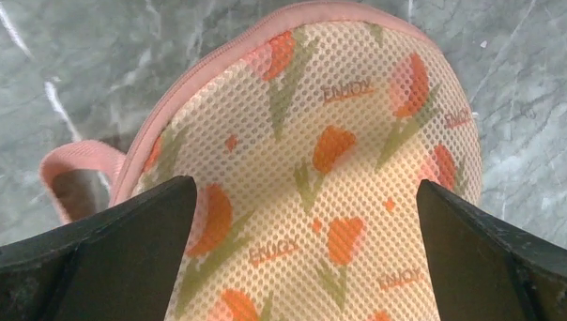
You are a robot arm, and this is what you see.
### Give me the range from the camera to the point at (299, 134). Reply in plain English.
Its depth is about 15.6 cm.

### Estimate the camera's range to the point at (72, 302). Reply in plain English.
Roughly 8.3 cm.

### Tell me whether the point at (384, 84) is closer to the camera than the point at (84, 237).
No

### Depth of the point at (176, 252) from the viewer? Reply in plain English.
13.7 cm.

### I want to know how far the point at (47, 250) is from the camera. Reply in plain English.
It's about 8.4 cm away.

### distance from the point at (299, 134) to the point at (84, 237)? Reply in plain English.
I get 8.5 cm.

